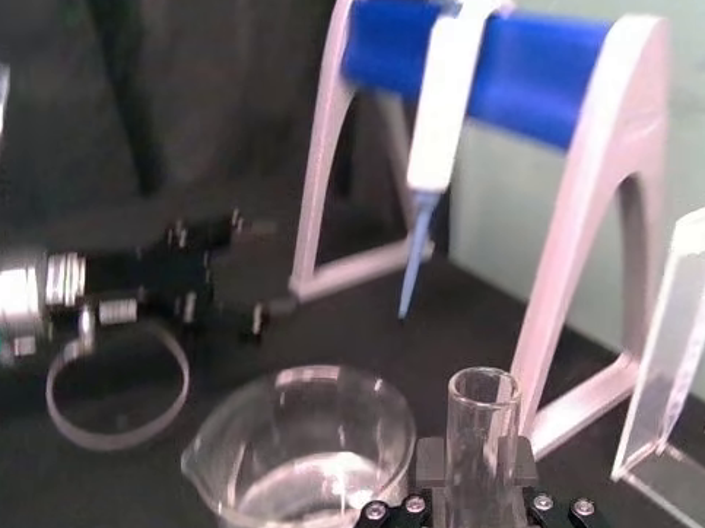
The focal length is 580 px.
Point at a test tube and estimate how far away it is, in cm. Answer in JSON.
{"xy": [478, 508], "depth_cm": 14.4}
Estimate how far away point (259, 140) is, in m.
0.83
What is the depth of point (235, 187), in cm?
79.5
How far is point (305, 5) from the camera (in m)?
0.77
